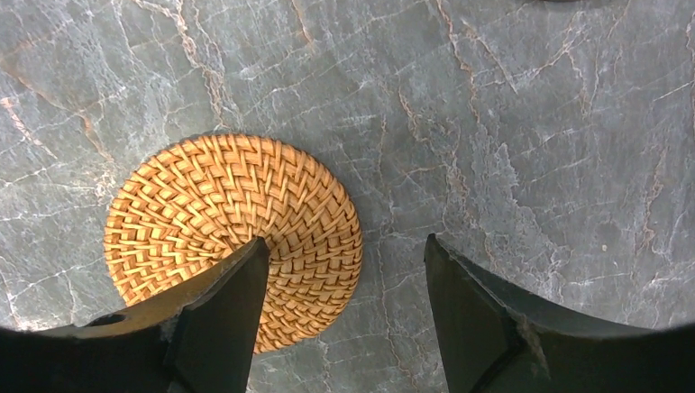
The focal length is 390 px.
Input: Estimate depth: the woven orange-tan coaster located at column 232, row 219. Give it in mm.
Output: Roughly 150 mm from the viewpoint.
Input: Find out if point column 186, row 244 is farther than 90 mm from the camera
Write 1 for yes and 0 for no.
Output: 1
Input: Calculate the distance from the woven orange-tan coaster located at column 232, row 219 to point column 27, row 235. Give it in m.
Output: My estimate is 0.078 m.
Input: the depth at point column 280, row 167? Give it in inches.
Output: That's 5.8 in.
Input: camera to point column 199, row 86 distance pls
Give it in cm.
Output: It's about 13.8 cm away.
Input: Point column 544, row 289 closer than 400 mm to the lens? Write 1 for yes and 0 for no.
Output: 1
